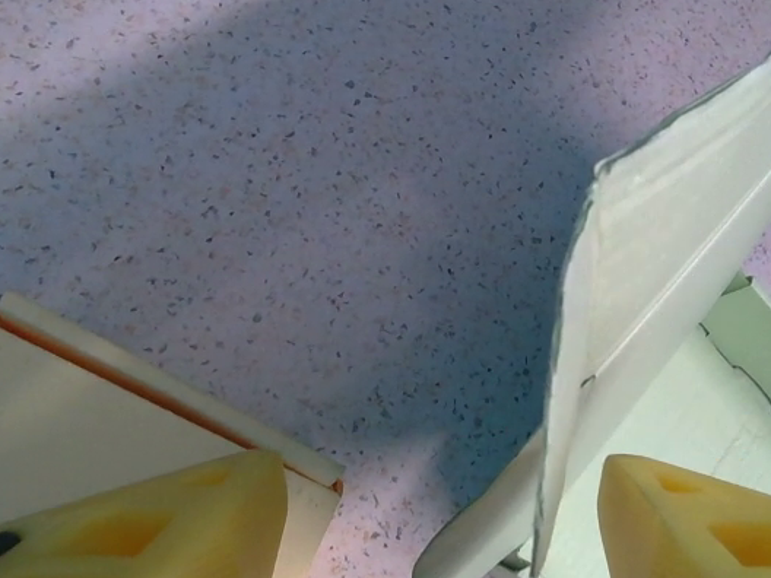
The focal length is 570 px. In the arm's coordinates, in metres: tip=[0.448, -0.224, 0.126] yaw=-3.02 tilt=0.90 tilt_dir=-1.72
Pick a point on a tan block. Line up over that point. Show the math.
Tan block: at (85, 413)
Going straight down, the gripper lands at: (339, 493)
Offset right in the image ≈ -0.071 m
Offset up in the image ≈ 0.017 m
Image right, in the arm's axes = (cos(yaw), sin(yaw)) = (cos(-3.02), sin(-3.02)) = (-0.993, -0.121)
Image up, in the arm's axes = (-sin(yaw), cos(yaw)) = (0.121, -0.993)
Move = offset right × image right + offset up × image up = -0.071 × (-0.993, -0.121) + 0.017 × (0.121, -0.993) = (0.073, -0.008) m
New position = tip + move = (0.448, -0.224) + (0.073, -0.008) = (0.521, -0.232) m
Length of the move = √(0.073² + (-0.008)²) = 0.073 m
Lined up before the move (within 0.02 m)? 0.073 ≥ 0.02, so no
